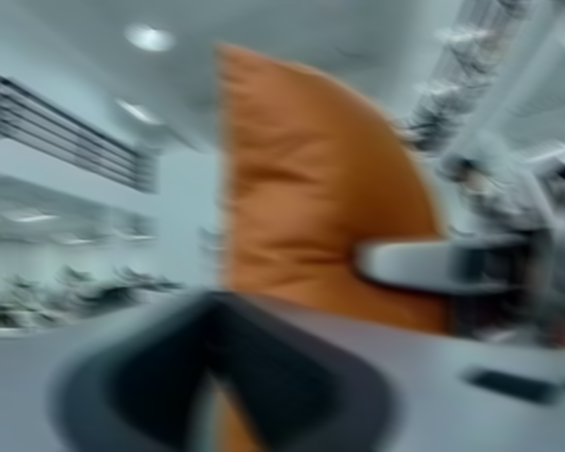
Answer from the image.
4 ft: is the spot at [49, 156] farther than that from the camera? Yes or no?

Yes.

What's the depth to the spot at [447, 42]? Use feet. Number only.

19.2

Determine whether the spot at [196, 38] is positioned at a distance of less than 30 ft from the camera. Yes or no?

Yes.

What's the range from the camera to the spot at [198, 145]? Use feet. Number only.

25.0

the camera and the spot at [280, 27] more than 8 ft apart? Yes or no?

Yes.

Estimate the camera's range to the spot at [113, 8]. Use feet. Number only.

11.7

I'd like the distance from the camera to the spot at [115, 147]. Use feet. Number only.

15.1

